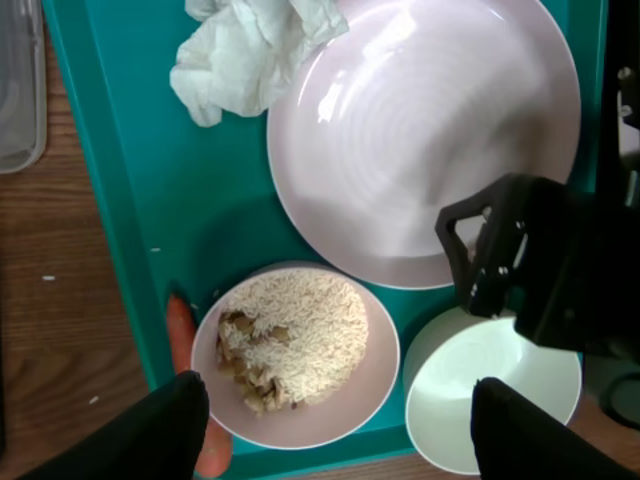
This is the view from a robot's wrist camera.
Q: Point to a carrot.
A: (184,332)
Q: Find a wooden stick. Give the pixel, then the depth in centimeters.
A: No wooden stick in view
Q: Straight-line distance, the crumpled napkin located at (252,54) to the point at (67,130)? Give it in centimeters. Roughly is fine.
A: 12
